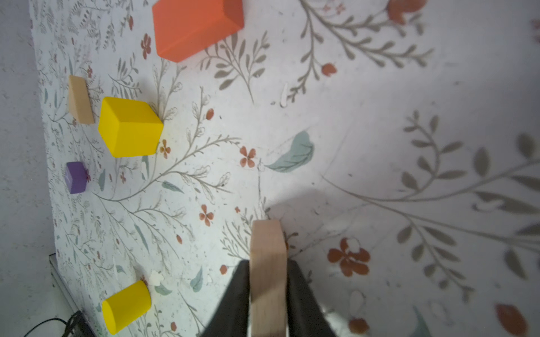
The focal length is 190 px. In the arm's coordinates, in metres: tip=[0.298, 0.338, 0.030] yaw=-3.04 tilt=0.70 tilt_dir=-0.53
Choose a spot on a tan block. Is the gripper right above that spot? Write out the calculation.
Tan block: pixel (268, 263)
Where the gripper would land: (277, 260)
Offset right in the picture ≈ 0.012 m (measured in the arm's xy plane; from this camera angle, the point appears left of the landing spot)
Offset up in the picture ≈ 0.016 m
Picture right, in the arm's axes = (cos(yaw), sin(yaw)) = (cos(-3.04), sin(-3.04)) = (-0.995, -0.101)
Picture up, in the arm's axes = (-sin(yaw), cos(yaw)) = (0.101, -0.995)
Move = offset right × picture right + offset up × picture up = 0.012 × (-0.995, -0.101) + 0.016 × (0.101, -0.995) = (-0.010, -0.017) m
Goal = tip + move = (0.298, 0.338) + (-0.010, -0.017) = (0.288, 0.321) m
Distance to move = √((-0.010)² + (-0.017)²) = 0.01972 m
Lined up (within 0.02 m)? 0.01972 < 0.02, so yes
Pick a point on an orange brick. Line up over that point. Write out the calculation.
Orange brick: pixel (195, 26)
Where the gripper would land: (277, 260)
Offset right in the picture ≈ -0.038 m
Offset up in the picture ≈ 0.118 m
Picture right, in the arm's axes = (cos(yaw), sin(yaw)) = (cos(-3.04), sin(-3.04)) = (-0.995, -0.101)
Picture up, in the arm's axes = (-sin(yaw), cos(yaw)) = (0.101, -0.995)
Move = offset right × picture right + offset up × picture up = -0.038 × (-0.995, -0.101) + 0.118 × (0.101, -0.995) = (0.050, -0.114) m
Goal = tip + move = (0.298, 0.338) + (0.050, -0.114) = (0.348, 0.224) m
Distance to move = √(0.050² + (-0.114)²) = 0.124 m
Lined up before moving (within 0.02 m)? 0.124 ≥ 0.02, so no
